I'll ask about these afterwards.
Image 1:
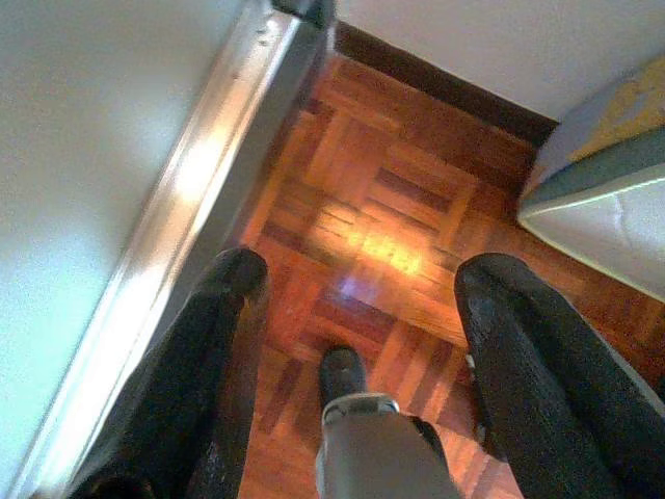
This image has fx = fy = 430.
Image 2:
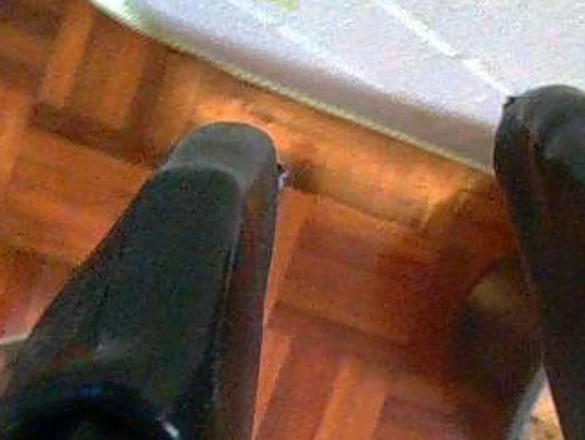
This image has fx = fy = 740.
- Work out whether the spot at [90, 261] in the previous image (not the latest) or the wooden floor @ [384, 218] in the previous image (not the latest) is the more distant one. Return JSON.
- {"answer": "wooden floor @ [384, 218] in the previous image (not the latest)"}
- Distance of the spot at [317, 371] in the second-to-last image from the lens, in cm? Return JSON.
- {"answer_cm": 67.0}
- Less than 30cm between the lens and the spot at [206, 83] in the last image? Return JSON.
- {"answer": false}
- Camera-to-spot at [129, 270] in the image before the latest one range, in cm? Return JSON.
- {"answer_cm": 54.3}
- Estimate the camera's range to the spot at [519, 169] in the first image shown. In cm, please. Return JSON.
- {"answer_cm": 67.4}
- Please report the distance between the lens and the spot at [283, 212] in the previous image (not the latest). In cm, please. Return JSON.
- {"answer_cm": 67.2}
